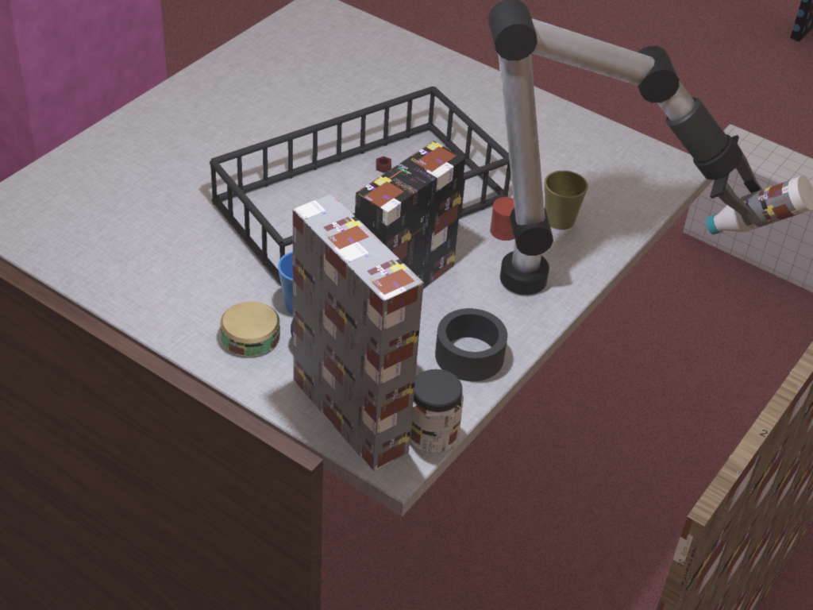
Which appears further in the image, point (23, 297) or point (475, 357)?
point (475, 357)

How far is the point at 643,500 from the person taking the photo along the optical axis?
2.612 metres

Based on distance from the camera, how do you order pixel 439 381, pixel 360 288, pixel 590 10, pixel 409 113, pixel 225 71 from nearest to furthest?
pixel 360 288, pixel 439 381, pixel 409 113, pixel 225 71, pixel 590 10

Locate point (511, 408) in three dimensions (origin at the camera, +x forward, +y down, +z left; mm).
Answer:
(2771, 219, -223)

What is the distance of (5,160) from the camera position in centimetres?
307.3

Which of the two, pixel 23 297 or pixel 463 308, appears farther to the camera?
pixel 463 308

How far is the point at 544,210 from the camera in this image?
6.295 ft

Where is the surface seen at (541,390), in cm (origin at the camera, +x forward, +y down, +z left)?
(281.4, 18.3, -28.9)

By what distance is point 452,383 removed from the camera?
1.721m

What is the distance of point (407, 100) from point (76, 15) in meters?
1.037

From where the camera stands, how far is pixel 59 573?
6.575 ft

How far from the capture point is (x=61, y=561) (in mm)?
1970

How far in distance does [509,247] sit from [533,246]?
144 mm

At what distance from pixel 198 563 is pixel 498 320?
0.544 meters

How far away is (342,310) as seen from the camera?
63.64 inches

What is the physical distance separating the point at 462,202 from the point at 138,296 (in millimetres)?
532

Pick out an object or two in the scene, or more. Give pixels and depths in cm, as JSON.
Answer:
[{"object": "can", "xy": [250, 328], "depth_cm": 186.1}, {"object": "cylinder", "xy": [502, 219], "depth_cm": 205.6}]

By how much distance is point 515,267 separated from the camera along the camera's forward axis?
1982mm
